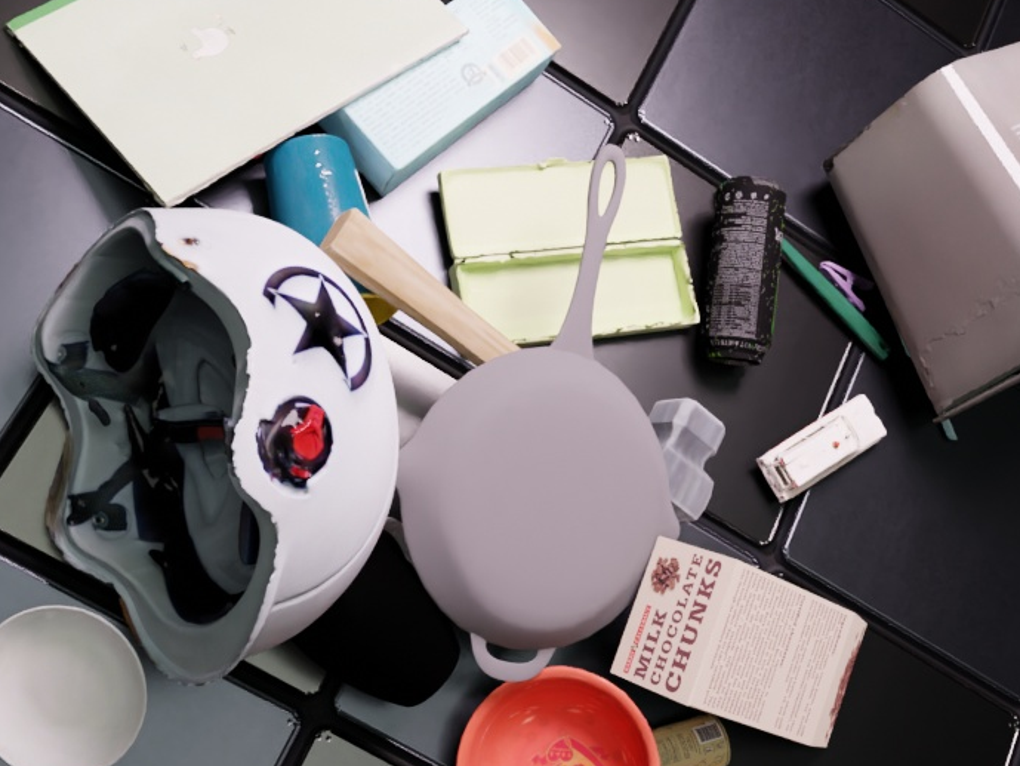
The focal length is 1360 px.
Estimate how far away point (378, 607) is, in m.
0.82
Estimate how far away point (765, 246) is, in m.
1.06
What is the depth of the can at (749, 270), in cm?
101.5
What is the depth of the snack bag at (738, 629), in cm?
92.7
